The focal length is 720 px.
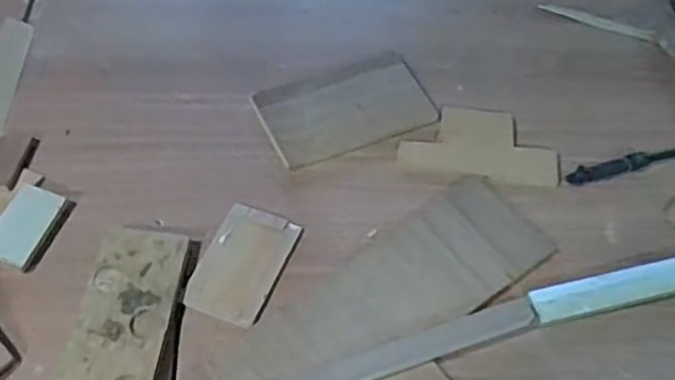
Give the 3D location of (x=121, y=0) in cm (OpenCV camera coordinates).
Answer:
(-31.8, -27.9, 106.1)

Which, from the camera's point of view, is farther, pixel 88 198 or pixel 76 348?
pixel 88 198

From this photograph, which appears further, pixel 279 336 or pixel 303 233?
pixel 303 233

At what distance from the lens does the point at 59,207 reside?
2.717 feet

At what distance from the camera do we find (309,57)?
3.187 feet

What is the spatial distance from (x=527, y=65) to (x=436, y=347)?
0.460 metres

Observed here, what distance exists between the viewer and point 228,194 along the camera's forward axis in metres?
0.857

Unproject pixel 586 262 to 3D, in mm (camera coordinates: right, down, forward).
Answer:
(286, 83, 826)

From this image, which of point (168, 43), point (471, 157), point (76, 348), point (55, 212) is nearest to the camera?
point (76, 348)

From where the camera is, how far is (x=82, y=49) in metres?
0.996

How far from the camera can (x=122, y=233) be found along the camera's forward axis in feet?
2.643

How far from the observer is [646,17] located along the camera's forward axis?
107.3cm

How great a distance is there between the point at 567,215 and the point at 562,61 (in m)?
0.280

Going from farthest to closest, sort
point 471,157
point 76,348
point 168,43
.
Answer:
1. point 168,43
2. point 471,157
3. point 76,348

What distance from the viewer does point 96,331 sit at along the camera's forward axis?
28.78 inches

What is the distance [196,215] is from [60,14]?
42.1 centimetres

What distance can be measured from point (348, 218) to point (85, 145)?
1.122 feet

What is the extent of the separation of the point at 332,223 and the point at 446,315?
6.64 inches

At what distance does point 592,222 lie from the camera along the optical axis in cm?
84.0

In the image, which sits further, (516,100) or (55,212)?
(516,100)

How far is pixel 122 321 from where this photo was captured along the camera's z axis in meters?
0.737

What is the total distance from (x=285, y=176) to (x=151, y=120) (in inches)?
7.64

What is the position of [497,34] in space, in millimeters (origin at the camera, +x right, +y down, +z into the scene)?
(231, -225, 1040)
